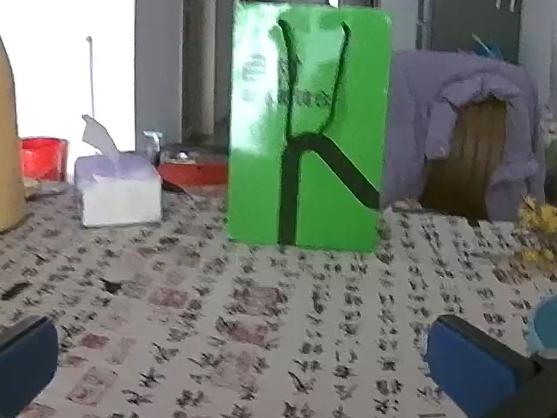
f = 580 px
[request] If held right in front of the wrist camera, which would block less of the view, the tissue box at pixel (x=117, y=190) or the glossy green paper bag at pixel (x=308, y=67)?
[a] the tissue box
[b] the glossy green paper bag
[reply] a
[request] If the tissue box at pixel (x=117, y=190) were pushed directly away from the centre of the photo, which way would it move in the image, left or right?
[a] right
[b] left
[reply] b
[request] To photograph it on a seamless paper sweep, which of the tissue box at pixel (x=117, y=190) or the glossy green paper bag at pixel (x=308, y=67) would need the longer sheet?
[a] the tissue box
[b] the glossy green paper bag
[reply] b
